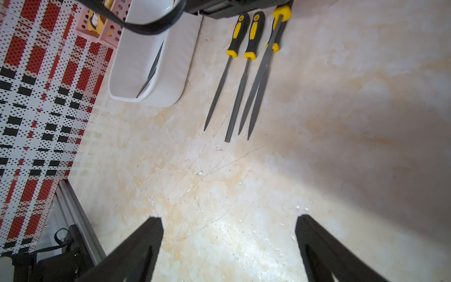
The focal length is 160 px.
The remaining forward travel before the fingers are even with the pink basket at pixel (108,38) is 12.9 inches.
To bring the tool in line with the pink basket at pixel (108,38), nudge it left.
